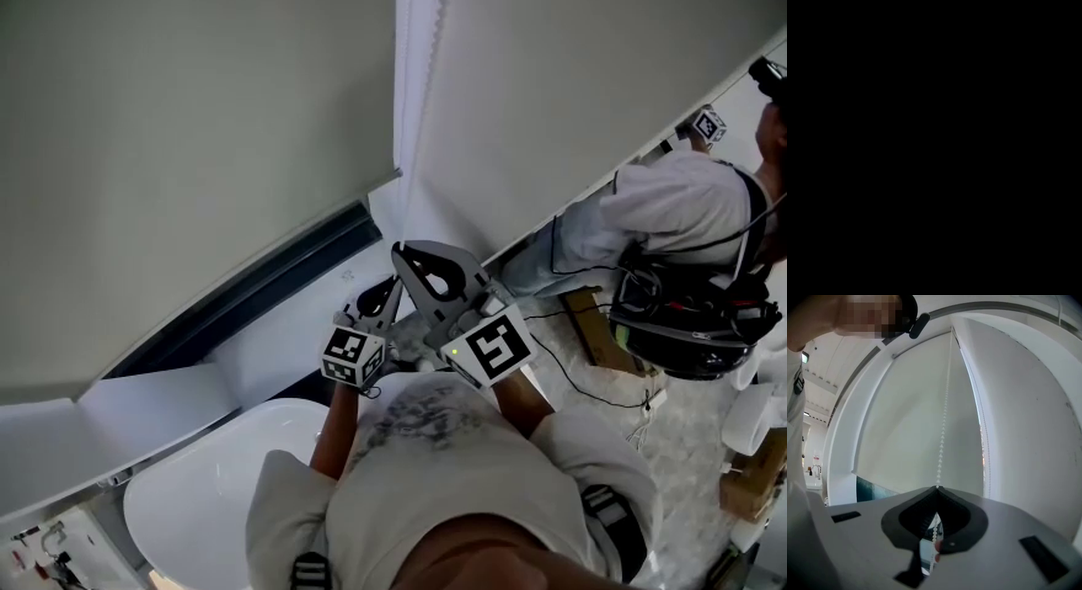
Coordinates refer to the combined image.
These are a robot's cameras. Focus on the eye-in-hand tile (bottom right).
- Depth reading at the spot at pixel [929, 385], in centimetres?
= 34.5
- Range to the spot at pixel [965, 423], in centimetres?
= 24.4
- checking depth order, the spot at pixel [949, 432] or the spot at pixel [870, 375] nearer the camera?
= spot at pixel [949, 432]
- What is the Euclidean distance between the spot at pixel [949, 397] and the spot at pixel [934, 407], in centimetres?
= 6.3
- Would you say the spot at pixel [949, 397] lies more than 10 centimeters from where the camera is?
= yes
